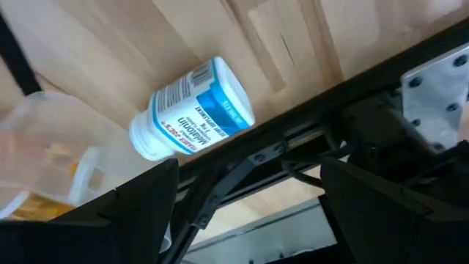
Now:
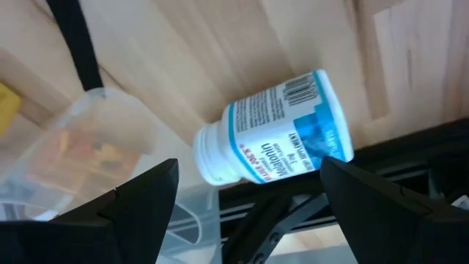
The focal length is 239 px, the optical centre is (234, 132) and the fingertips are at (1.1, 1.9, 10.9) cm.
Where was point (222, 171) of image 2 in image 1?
[155, 148]
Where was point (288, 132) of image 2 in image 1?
[194, 106]
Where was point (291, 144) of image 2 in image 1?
[200, 116]
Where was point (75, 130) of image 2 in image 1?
[21, 132]
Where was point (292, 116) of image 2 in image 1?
[195, 94]
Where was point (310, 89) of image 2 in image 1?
[208, 72]
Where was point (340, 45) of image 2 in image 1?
[230, 37]
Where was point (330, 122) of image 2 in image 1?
[222, 94]
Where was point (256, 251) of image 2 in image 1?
[199, 212]
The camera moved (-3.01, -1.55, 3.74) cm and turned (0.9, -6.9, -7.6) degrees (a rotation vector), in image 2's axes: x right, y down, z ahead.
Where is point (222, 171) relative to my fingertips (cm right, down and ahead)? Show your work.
Same point in image 1: (155, 148)
Lens distortion: small
With the camera's turn undone = (155, 148) rotated by (-0.9, 6.9, 7.6) degrees = (184, 143)
Parallax in x = 184 - 222 = -38 px
Pixels from centre = 184 - 234 = -50 px
Depth = (focal length * move right - pixels from centre * move ahead) / parallax = (239 * (-3.01) - (-50) * 3.74) / (-38) = (-719.39 - (-187)) / (-38) = -532.39 / (-38) = 14.0 cm
Right of the camera = (x - centre x) * depth / focal length = (222 - 234) * 14.0 / 239 = -0.7 cm
Down from the camera = (y - centre y) * depth / focal length = (171 - 132) * 14.0 / 239 = 2.3 cm
Offset = (right, down, depth) - fingertips = (-0.7, 2.3, 14.0) - (1.1, 1.9, 10.9) = (-1.8, 0.4, 3.1) cm
Between the fingers? no
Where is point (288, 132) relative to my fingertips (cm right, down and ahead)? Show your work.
Same point in image 1: (194, 106)
Lens distortion: small
With the camera's turn undone = (194, 106) rotated by (-0.9, 6.9, 7.6) degrees = (227, 107)
Parallax in x = 227 - 288 = -61 px
Pixels from centre = 227 - 234 = -7 px
Depth = (focal length * move right - pixels from centre * move ahead) / parallax = (239 * (-3.01) - (-7) * 3.74) / (-61) = (-719.39 - (-26.18)) / (-61) = -693.21 / (-61) = 11.4 cm
Right of the camera = (x - centre x) * depth / focal length = (288 - 234) * 11.4 / 239 = 2.6 cm
Down from the camera = (y - centre y) * depth / focal length = (132 - 132) * 11.4 / 239 = 0.0 cm
Offset = (right, down, depth) - fingertips = (2.6, 0.0, 11.4) - (1.1, 1.9, 10.9) = (1.5, -1.9, 0.5) cm
Between the fingers? maybe
